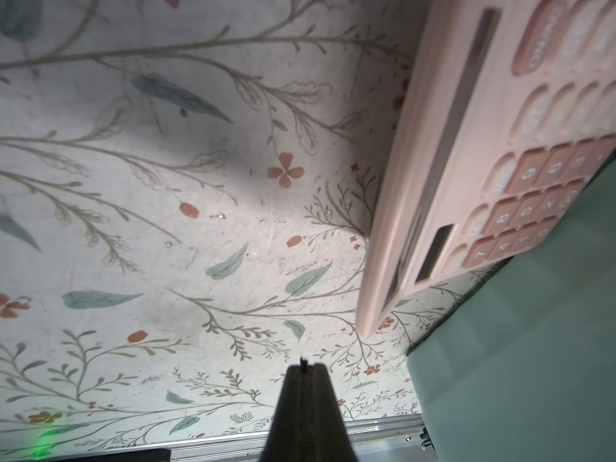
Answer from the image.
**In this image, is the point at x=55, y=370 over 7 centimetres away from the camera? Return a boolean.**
True

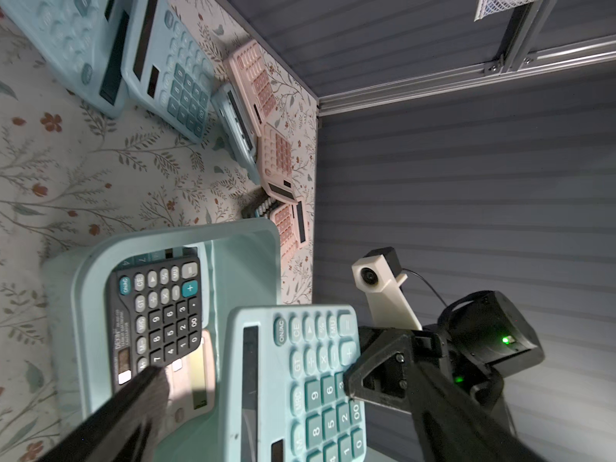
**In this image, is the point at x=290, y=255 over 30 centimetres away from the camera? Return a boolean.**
True

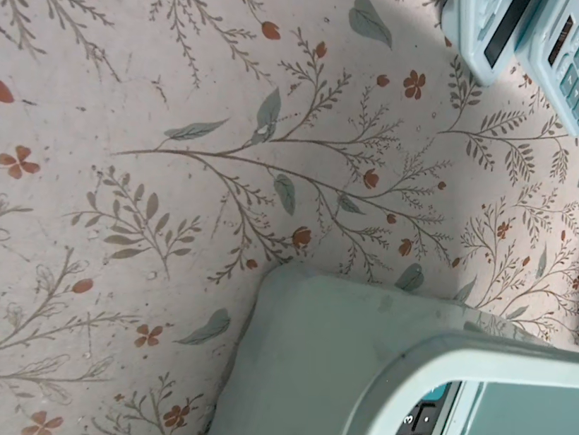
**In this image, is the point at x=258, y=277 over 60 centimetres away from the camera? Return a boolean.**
False

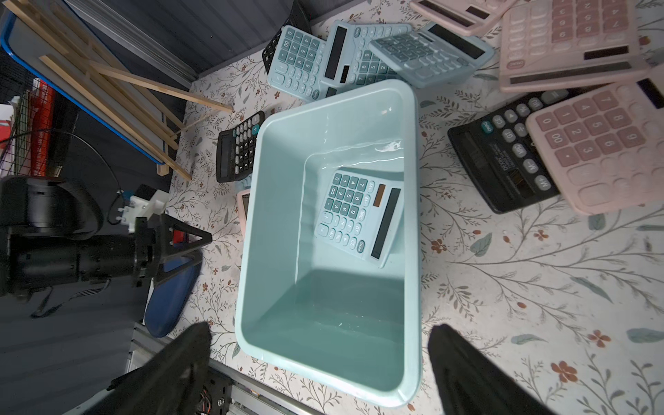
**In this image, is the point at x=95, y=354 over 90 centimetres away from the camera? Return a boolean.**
False

